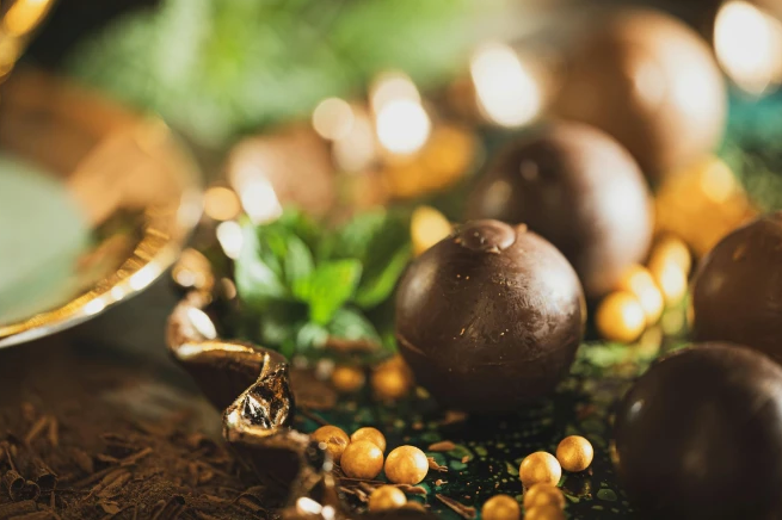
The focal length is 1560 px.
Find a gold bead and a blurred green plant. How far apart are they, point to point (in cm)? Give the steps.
Gold bead: at (644, 292), depth ≈ 27.5 cm
Blurred green plant: at (289, 28), depth ≈ 35.7 cm
Gap in the image plane ≈ 8.6 cm
Depth gap = 35.7 - 27.5 = 8.2 cm
Straight-line distance = √(gap in the image plane² + depth gap²) = √(8.6² + 8.2²) = 11.9 cm
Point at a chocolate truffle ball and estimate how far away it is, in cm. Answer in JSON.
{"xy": [488, 316], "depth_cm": 23.9}
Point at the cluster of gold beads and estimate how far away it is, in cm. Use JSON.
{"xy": [374, 460], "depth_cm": 23.6}
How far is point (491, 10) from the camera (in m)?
0.384
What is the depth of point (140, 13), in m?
0.350
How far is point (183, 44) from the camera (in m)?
0.339
